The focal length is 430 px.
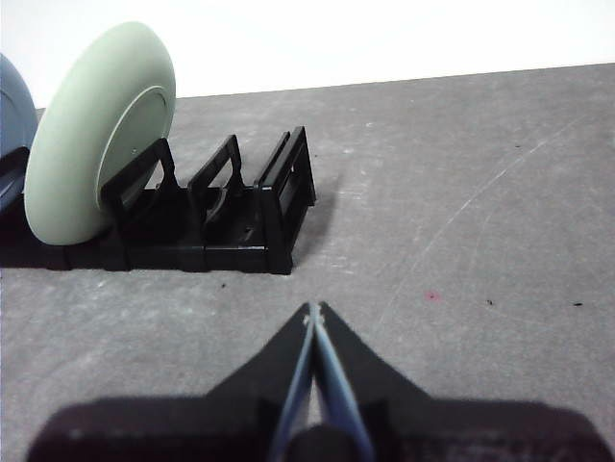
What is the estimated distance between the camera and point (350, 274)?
1.093ft

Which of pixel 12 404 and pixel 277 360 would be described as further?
pixel 12 404

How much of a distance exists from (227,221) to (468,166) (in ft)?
0.827

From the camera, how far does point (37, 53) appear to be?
0.836 m

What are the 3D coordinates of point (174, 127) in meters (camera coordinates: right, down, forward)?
(-0.221, -0.160, 0.680)

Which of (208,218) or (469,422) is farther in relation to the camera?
(208,218)

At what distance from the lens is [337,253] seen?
0.358 m

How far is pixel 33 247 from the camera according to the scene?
0.391 metres

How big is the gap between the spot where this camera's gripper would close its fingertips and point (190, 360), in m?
0.179

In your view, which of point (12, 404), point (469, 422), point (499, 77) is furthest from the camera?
point (499, 77)

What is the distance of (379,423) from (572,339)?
0.804ft

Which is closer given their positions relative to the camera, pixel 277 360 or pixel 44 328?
pixel 277 360

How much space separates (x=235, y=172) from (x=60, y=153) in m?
0.165

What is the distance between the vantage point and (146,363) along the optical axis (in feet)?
0.938

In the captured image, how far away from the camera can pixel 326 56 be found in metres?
0.744

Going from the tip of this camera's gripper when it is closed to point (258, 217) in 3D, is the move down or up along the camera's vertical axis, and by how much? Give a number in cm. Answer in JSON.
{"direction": "up", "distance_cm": 3.5}

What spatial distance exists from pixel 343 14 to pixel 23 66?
642 millimetres

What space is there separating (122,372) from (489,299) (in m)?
0.246

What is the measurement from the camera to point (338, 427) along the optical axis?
3.59 inches

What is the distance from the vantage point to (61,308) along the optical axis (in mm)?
346

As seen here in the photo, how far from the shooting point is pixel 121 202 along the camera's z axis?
0.358 metres

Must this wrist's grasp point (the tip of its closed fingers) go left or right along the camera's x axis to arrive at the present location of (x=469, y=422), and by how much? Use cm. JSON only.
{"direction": "right", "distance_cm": 1.9}

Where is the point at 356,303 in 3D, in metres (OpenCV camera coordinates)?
(0.029, 0.052, 0.306)

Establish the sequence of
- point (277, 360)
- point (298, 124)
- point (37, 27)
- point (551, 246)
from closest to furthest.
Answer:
point (277, 360) < point (551, 246) < point (298, 124) < point (37, 27)

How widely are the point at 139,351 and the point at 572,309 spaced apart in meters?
0.284

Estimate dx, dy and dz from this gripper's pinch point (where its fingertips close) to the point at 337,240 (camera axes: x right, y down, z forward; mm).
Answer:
(20, -17, 240)

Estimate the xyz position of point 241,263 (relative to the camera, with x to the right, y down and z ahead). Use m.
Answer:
(-0.060, 0.027, 0.352)
